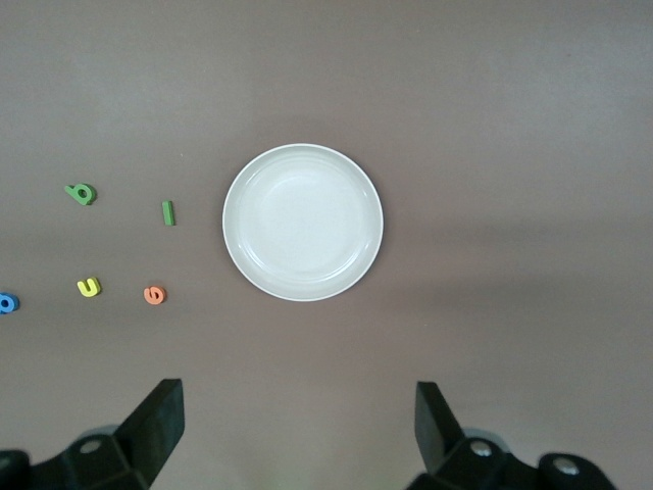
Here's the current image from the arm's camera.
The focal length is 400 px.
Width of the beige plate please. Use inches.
7.8 inches.

